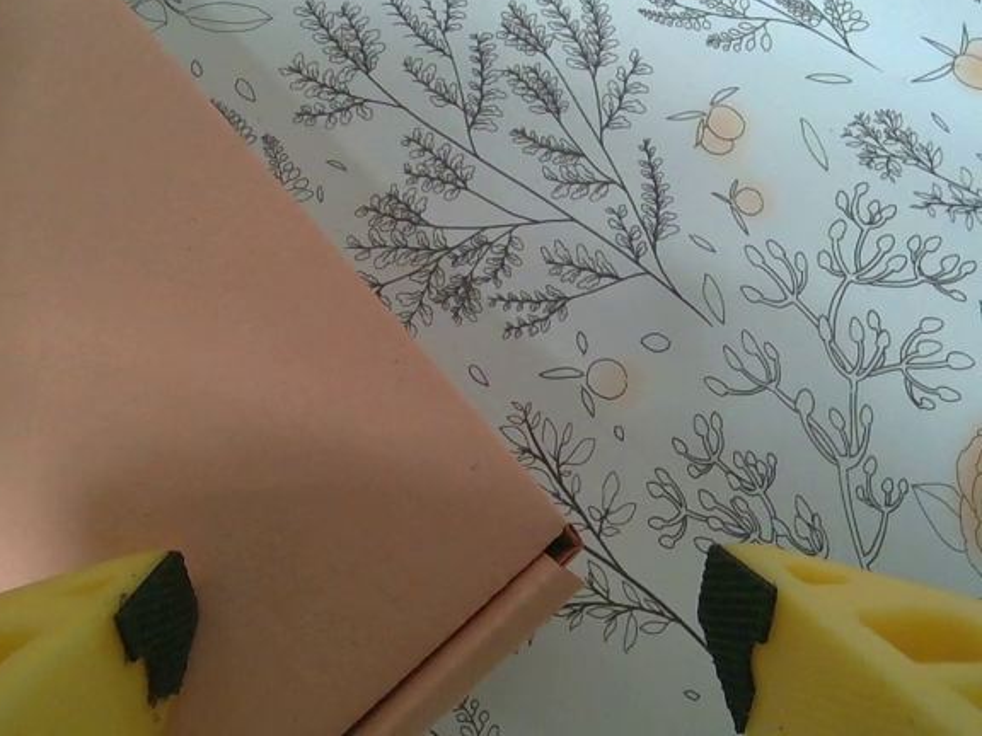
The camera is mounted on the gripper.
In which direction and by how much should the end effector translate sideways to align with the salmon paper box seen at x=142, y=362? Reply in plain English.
About 1.9 inches left.
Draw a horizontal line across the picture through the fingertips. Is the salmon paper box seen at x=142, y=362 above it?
Yes.
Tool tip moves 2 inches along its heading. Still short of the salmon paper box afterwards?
no
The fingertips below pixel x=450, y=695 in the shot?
No.
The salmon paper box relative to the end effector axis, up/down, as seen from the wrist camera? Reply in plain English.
I'd say 0.9 inches up.
